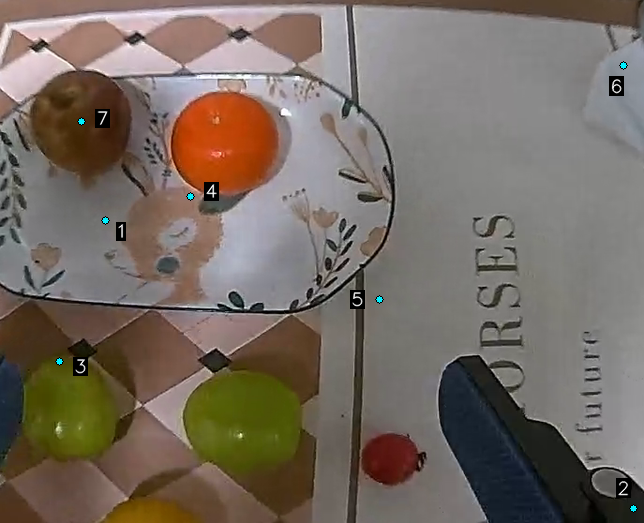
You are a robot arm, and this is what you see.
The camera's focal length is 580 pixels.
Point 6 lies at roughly 16 inches from the camera.
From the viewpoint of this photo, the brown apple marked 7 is 12 inches away.
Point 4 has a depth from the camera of 14 inches.
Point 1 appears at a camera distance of 14 inches.
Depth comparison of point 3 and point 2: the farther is point 3.
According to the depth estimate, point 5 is 14 inches from the camera.
